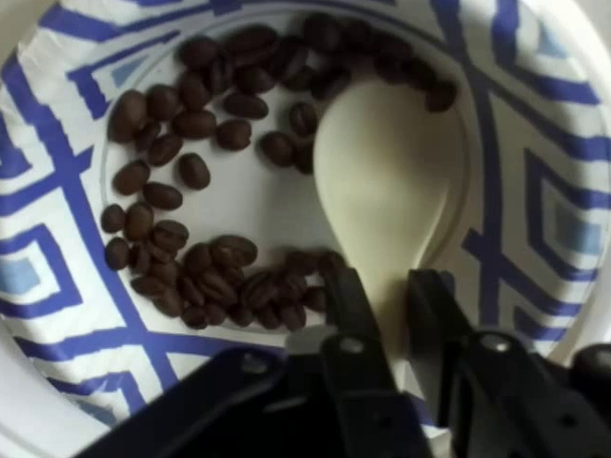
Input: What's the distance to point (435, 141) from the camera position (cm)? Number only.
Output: 18.5
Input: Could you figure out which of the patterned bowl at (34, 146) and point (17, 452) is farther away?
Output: point (17, 452)
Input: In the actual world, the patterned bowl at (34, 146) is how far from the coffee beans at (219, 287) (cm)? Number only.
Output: 7.1
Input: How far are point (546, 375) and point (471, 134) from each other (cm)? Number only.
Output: 8.1
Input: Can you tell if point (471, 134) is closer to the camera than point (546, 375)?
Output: No
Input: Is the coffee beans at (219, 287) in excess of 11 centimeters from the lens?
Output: Yes
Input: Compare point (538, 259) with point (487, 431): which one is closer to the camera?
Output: point (487, 431)
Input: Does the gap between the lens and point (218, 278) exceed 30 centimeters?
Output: No
